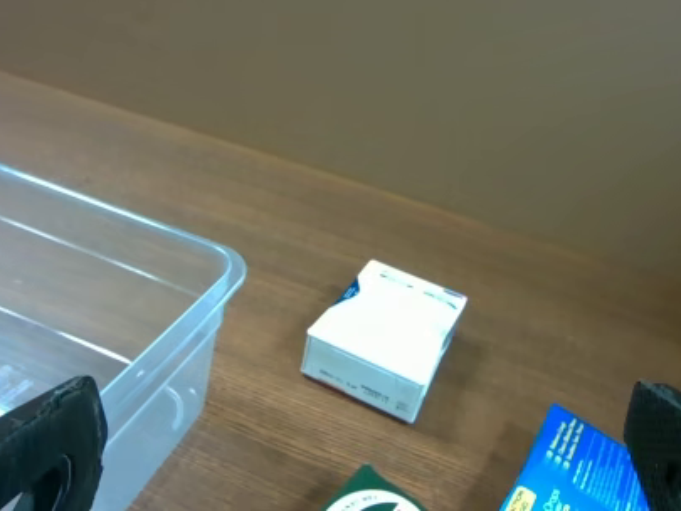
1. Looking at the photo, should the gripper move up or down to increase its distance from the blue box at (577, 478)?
up
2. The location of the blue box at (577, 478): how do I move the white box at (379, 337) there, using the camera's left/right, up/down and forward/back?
0.104 metres right, then 0.060 metres down, then 0.061 metres back
